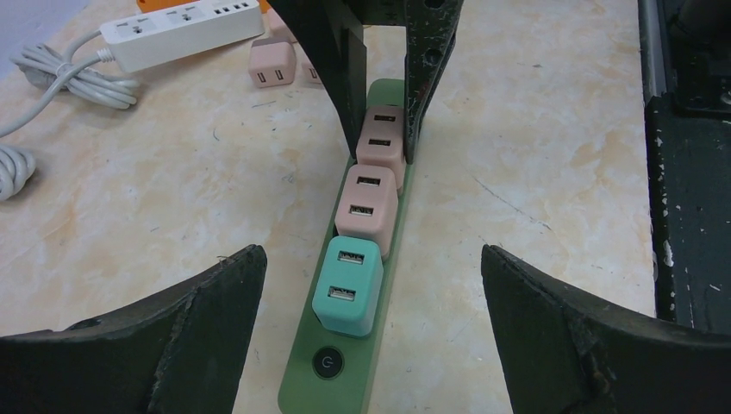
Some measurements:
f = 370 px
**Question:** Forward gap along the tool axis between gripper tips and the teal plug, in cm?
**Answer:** 0.7 centimeters

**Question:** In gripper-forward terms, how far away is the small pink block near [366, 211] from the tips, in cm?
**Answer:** 4.2 centimeters

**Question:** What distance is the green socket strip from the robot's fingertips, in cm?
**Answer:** 9.6 centimeters

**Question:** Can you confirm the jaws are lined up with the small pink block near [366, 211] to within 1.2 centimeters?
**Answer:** no

